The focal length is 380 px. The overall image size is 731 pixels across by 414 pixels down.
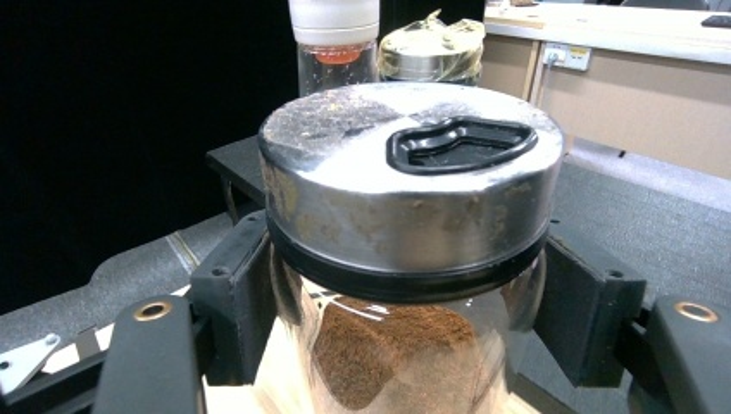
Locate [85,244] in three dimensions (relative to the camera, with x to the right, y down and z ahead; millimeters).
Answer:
(-916, 121, 1218)

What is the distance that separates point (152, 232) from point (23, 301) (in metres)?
0.409

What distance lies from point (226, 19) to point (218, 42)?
0.073 meters

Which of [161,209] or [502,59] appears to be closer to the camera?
[161,209]

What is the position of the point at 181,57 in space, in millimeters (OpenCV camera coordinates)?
(-556, -454, 1132)

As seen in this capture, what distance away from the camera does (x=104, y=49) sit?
1004 mm

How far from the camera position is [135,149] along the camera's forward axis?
117.4 cm

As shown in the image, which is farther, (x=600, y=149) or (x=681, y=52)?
(x=600, y=149)

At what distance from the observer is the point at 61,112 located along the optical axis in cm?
101.5

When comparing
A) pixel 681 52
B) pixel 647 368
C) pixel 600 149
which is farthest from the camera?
pixel 600 149

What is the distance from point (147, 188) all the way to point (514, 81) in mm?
1546

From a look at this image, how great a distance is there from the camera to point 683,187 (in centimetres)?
181.4

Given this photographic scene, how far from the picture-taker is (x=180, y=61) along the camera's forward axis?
1135 mm

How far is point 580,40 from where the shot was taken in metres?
1.385

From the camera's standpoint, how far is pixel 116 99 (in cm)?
108.0

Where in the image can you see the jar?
(406,233)

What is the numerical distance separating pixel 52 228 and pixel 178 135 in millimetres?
463

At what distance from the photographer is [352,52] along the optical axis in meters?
0.234
